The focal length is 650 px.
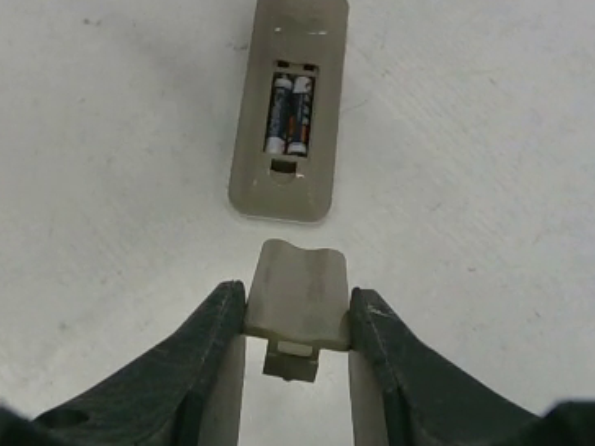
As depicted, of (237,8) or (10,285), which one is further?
(237,8)

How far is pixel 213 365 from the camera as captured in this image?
9.6cm

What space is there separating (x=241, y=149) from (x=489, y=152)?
0.130 m

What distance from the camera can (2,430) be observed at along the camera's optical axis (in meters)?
0.037

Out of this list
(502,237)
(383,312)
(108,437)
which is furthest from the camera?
(502,237)

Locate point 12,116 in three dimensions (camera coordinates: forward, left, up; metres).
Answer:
(0.324, 0.143, 0.053)

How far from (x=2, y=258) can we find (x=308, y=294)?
203 millimetres

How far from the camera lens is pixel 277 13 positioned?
33.3 cm

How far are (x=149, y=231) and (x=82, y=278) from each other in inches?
1.47

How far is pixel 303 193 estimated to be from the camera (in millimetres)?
298

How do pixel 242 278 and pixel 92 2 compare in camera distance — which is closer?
pixel 242 278

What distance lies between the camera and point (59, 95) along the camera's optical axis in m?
0.329

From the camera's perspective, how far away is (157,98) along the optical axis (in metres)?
0.332

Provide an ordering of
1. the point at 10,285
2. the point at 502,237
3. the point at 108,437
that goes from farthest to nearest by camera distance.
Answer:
the point at 502,237, the point at 10,285, the point at 108,437

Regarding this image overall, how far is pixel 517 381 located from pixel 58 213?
9.05 inches

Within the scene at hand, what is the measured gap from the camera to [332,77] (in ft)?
1.059

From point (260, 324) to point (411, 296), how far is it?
18.0cm

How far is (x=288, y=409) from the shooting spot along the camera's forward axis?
0.285m

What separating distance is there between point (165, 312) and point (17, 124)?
0.405ft

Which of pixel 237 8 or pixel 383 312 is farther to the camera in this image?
pixel 237 8

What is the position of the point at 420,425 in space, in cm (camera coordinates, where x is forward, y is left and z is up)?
(7.0, -1.4, -2.2)

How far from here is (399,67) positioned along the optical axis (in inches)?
13.71

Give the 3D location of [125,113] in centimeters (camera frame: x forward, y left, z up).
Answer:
(32.8, 8.7, 5.6)
